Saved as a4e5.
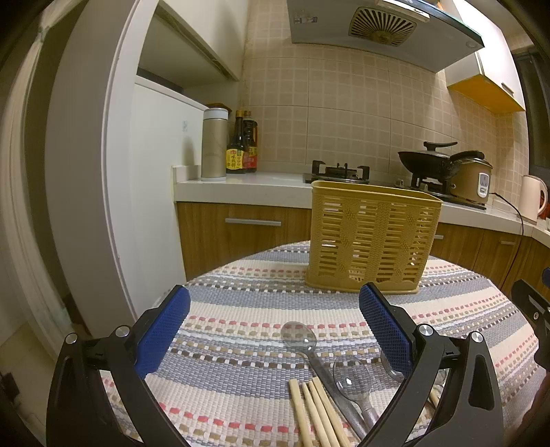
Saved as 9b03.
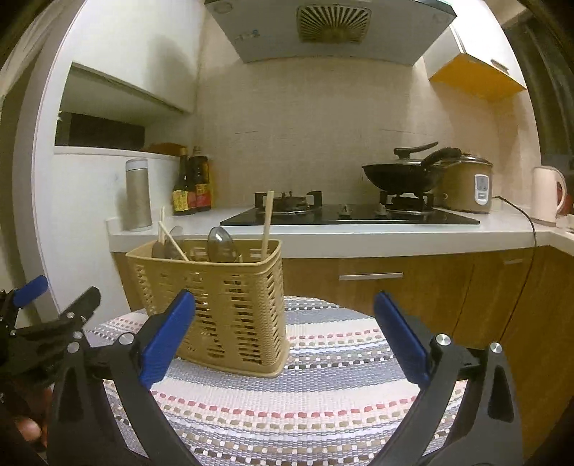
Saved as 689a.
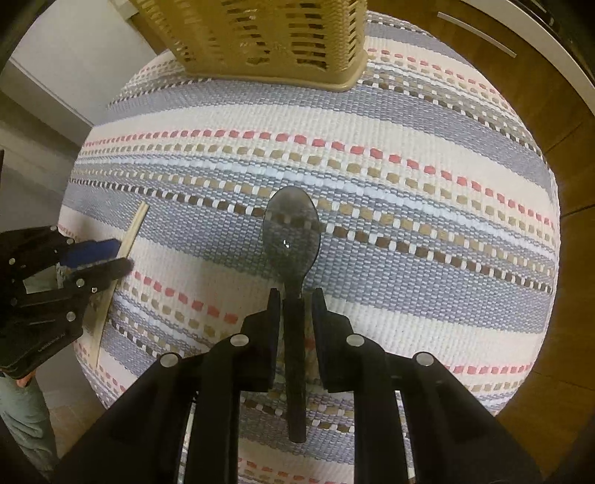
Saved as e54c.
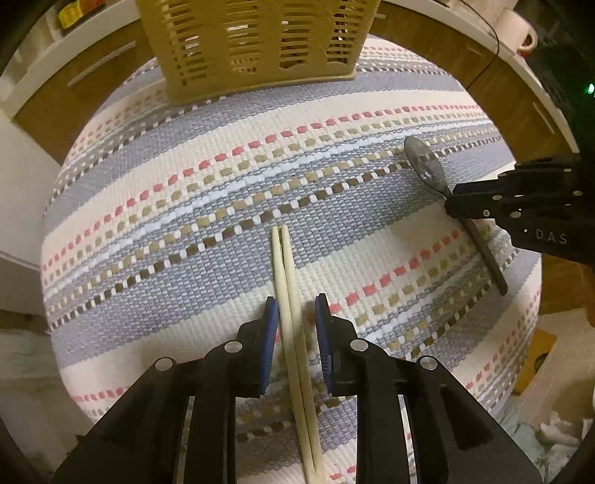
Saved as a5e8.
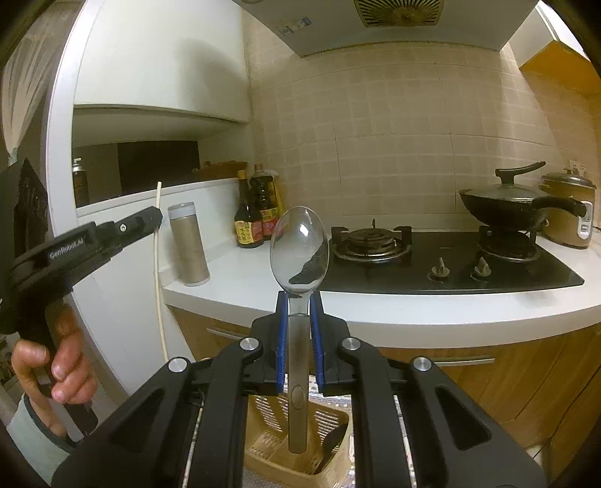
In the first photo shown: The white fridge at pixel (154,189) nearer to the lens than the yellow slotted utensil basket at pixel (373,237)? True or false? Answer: False.
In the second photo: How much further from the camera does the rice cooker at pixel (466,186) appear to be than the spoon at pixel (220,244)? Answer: Something like 17.7 inches.
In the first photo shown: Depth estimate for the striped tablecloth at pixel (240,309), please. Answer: It's roughly 11.1 inches from the lens.
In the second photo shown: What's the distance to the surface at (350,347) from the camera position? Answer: Roughly 9.0 inches from the viewpoint.
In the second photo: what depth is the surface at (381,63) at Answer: The surface at (381,63) sits about 30.0 inches away.
